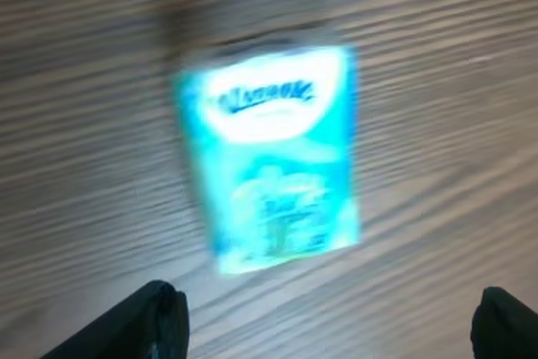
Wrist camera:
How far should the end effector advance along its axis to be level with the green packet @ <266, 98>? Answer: About 2.4 in
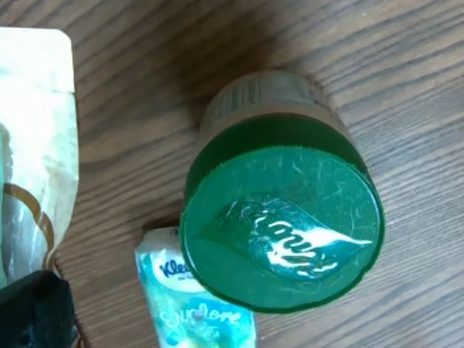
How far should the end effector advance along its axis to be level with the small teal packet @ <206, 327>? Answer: About 3.6 in
